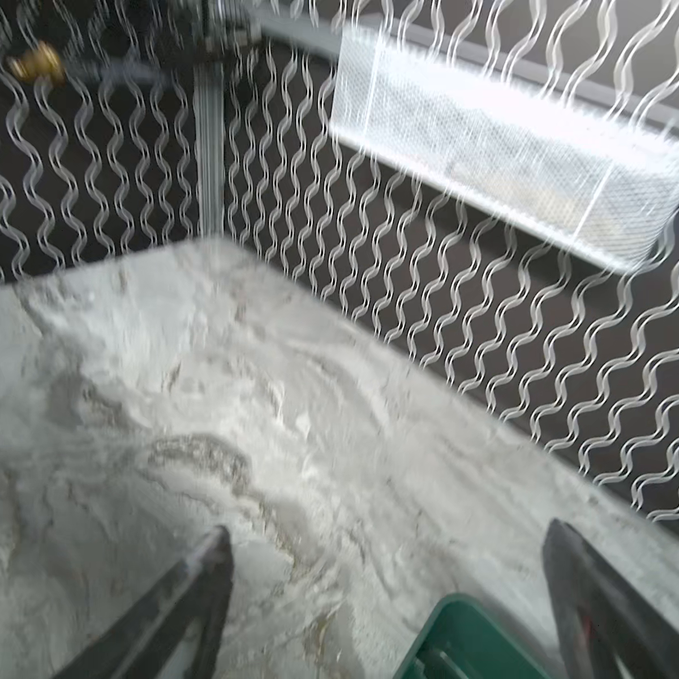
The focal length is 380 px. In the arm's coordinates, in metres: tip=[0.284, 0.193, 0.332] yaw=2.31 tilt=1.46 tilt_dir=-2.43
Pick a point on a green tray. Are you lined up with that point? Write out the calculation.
Green tray: at (454, 635)
Going straight down, the gripper lands: below the image
Gap right in the image ~ 0.135 m
Gap up in the image ~ 0.091 m
Image right, in the arm's axes = (cos(yaw), sin(yaw)) = (cos(2.31), sin(2.31)) = (-0.674, 0.739)
Image up, in the arm's axes = (-sin(yaw), cos(yaw)) = (-0.739, -0.674)
Move = gap right * image right + gap up * image up = 0.135 * (-0.674, 0.739) + 0.091 * (-0.739, -0.674) = (-0.158, 0.038) m
New position = tip + move = (0.284, 0.193) + (-0.158, 0.038) = (0.126, 0.231) m
Length of the move = sqrt((-0.158)**2 + 0.038**2) = 0.163 m
Lined up (within 0.02 m)? 0.163 >= 0.02, so no
